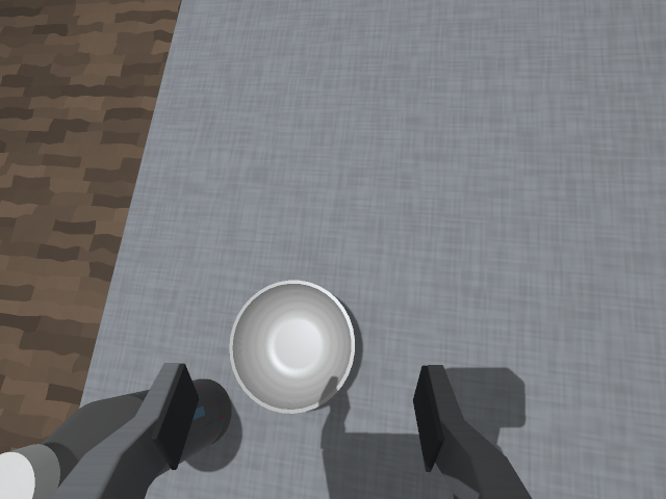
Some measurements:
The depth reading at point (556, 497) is 27.9 centimeters.
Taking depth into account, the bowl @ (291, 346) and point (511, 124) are 30.1 centimeters apart.
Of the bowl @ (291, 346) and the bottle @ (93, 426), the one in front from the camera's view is the bottle.
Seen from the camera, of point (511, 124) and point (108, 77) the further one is point (108, 77).
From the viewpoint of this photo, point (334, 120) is 38.7 centimeters away.
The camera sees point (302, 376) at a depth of 32.5 centimeters.
